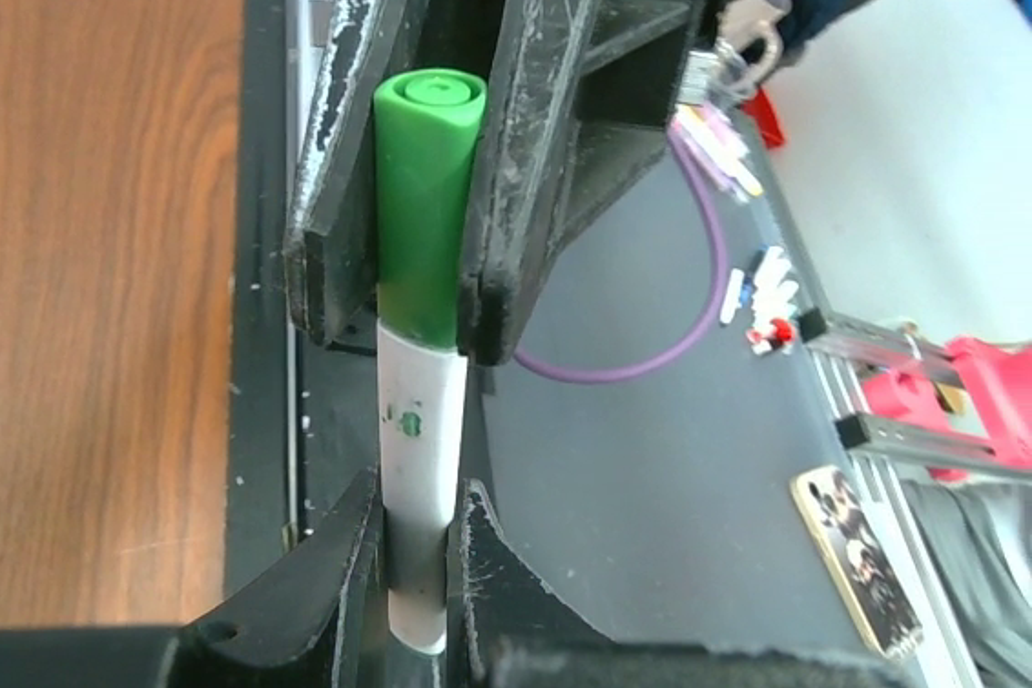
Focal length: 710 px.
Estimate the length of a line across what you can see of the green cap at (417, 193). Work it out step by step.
Physical span ~ 3.4 cm
Endpoints: (400, 334), (433, 69)
Span in the image = sqrt((433 - 400)**2 + (334 - 69)**2) = 267 px
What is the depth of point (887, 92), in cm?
236.6
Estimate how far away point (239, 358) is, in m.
0.364
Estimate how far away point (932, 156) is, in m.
2.203
